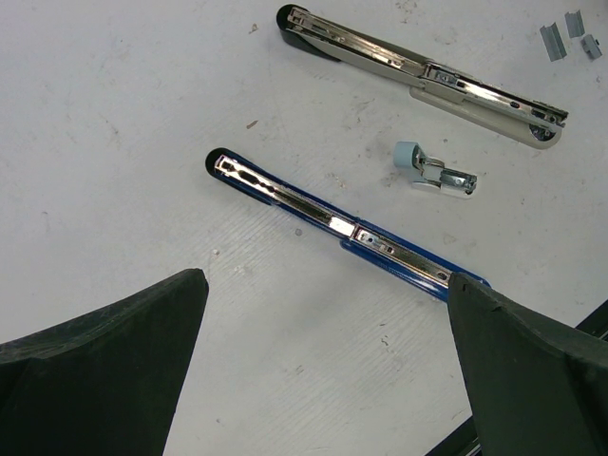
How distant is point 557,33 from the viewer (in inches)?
15.39

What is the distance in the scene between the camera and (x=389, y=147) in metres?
0.39

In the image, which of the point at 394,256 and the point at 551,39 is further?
the point at 551,39

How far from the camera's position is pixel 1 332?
0.39 metres

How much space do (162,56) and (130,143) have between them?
0.288ft

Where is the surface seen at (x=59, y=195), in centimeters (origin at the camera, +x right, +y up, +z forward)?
(-22.2, 3.0, 39.3)

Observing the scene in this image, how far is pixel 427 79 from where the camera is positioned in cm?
37.0

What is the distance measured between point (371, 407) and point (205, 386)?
155mm

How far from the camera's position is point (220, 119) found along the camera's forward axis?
0.39 m

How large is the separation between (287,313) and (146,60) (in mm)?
271

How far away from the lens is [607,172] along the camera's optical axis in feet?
1.26

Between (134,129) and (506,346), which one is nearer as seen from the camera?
(506,346)

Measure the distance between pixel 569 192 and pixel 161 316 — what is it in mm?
407

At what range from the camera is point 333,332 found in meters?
0.38

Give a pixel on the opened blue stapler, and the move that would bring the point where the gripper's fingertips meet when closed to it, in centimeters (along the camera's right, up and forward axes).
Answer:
(348,233), offset (3.2, 1.4, 21.4)

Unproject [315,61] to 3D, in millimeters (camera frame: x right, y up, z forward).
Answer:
(12, 159, 395)

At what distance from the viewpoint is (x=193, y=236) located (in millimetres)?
389

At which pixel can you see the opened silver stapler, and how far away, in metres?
[424, 77], 0.370 metres
